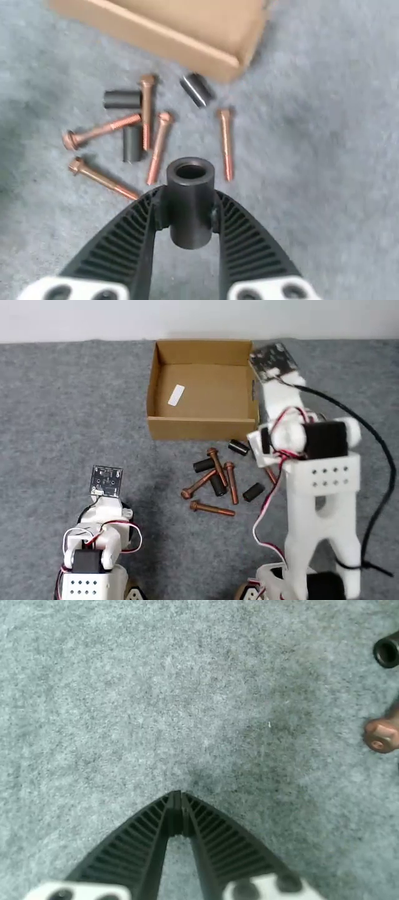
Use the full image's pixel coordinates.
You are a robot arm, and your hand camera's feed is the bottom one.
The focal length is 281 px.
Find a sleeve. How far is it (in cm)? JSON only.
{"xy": [386, 652], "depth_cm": 16.3}
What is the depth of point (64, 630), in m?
0.187
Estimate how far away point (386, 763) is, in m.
0.155
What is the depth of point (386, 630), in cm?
17.6
